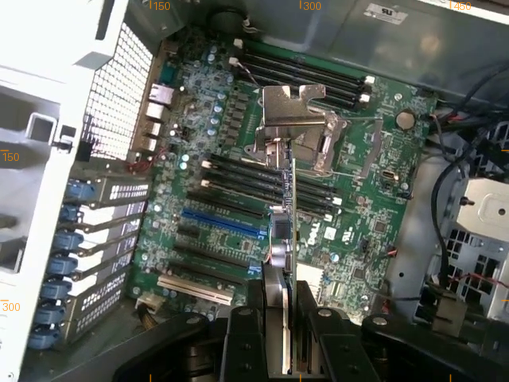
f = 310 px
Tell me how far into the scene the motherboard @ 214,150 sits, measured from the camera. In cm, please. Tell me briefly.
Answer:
Depth: 35.4 cm.
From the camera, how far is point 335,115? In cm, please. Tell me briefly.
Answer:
It's about 34.4 cm away.
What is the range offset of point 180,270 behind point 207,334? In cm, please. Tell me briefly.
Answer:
Roughly 25.8 cm.
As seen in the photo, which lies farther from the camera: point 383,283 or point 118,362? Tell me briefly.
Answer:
Point 383,283, by depth.
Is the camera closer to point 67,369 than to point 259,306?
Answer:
no
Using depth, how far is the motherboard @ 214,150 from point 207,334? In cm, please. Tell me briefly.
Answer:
The distance is about 27.2 cm.
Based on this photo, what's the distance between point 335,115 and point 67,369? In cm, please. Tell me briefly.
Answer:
The distance is about 34.0 cm.
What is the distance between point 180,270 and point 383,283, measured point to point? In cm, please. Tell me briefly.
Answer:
Best guess: 23.7 cm.
